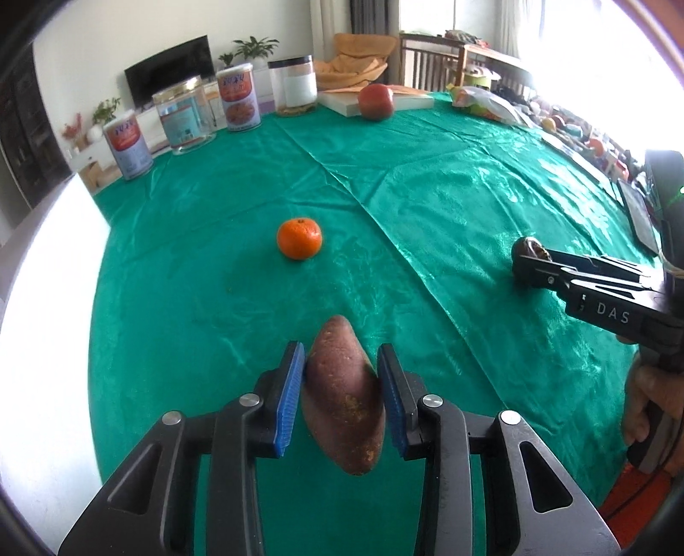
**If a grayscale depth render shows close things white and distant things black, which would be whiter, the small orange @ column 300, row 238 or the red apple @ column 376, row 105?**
The small orange

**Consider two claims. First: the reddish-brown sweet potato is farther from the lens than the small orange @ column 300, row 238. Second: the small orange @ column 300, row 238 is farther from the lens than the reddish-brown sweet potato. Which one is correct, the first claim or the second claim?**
The second claim

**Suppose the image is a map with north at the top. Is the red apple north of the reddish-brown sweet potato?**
Yes

